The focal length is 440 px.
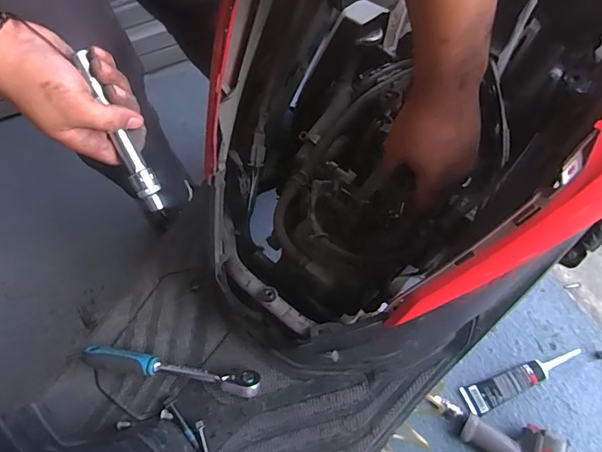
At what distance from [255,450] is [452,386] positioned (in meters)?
0.455

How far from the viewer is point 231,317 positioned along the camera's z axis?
601mm

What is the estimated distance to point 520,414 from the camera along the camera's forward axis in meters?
0.829

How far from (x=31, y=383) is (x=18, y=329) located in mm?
121

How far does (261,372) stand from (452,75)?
42.5 centimetres

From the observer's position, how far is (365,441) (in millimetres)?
537

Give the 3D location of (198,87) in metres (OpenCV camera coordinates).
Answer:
(-0.279, -0.376, 1.200)

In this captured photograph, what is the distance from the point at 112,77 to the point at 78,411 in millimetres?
464

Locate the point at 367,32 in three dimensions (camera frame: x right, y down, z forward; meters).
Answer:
(0.088, -0.256, 0.580)

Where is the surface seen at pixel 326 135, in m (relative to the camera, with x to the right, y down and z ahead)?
(0.032, -0.114, 0.553)

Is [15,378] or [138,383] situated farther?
[15,378]

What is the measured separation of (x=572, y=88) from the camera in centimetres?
36.4

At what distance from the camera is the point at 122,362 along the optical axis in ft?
1.913

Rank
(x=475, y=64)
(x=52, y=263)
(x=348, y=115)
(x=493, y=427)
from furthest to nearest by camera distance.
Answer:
1. (x=52, y=263)
2. (x=493, y=427)
3. (x=348, y=115)
4. (x=475, y=64)

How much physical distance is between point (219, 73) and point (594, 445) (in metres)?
0.915

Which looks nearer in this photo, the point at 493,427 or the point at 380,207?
the point at 380,207

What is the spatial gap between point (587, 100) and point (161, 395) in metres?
0.581

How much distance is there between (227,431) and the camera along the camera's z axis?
568 mm

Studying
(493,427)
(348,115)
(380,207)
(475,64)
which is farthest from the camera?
(493,427)

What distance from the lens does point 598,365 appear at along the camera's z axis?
0.845 meters

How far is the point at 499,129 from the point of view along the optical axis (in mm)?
535

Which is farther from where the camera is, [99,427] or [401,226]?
[99,427]

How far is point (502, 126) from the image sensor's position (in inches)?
20.95
